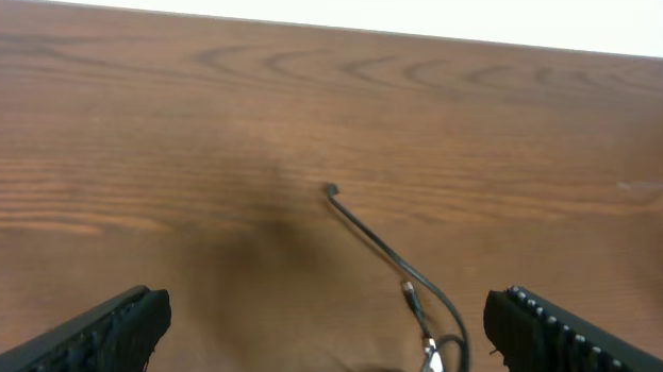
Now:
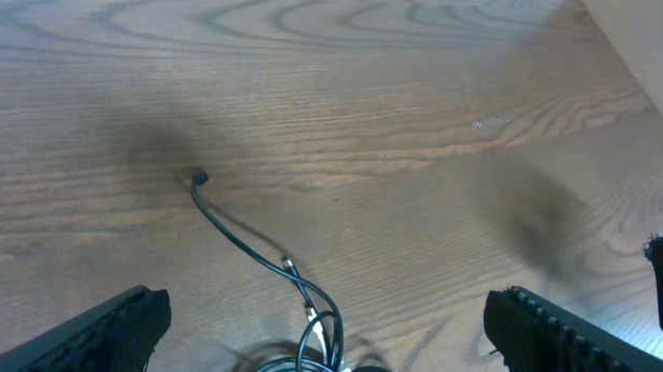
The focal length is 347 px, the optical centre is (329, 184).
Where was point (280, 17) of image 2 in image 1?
[413, 71]
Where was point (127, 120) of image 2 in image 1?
[276, 137]
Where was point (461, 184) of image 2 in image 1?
[606, 245]
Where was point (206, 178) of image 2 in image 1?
[338, 192]
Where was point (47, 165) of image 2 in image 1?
[211, 162]
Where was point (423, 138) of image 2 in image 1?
[556, 191]
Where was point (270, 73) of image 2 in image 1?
[400, 114]
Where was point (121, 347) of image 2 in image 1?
on the gripper
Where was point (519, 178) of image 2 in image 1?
out of view
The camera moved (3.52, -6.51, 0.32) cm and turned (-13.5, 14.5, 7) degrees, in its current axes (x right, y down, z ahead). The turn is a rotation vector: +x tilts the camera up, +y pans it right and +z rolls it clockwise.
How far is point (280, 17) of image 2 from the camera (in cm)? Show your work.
Same point in image 1: (413, 71)
Lens distortion: small
Corrected for the turn = (413, 71) rotated by (13.5, -14.5, -7) degrees = (307, -30)
Parallax in y = -30 − 17 = -47 px
Pixels from centre = -30 − 184 = -214 px
Depth = (focal length × move down − pixels from centre × move ahead) ÷ parallax = (347 × (-6.51) − (-214) × 0.32) ÷ (-47) = (-2258.97 − (-68.48)) ÷ (-47) = -2190.49 ÷ (-47) = 46.6 cm
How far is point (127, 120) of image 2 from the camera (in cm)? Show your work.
Same point in image 1: (276, 137)
Lens distortion: small
Corrected for the turn = (276, 137) rotated by (13.5, -14.5, -7) degrees = (162, 55)
Parallax in y = 55 − 120 = -65 px
Pixels from centre = 55 − 184 = -129 px
Depth = (focal length × move down − pixels from centre × move ahead) ÷ parallax = (347 × (-6.51) − (-129) × 0.32) ÷ (-65) = (-2258.97 − (-41.28)) ÷ (-65) = -2217.69 ÷ (-65) = 34.1 cm
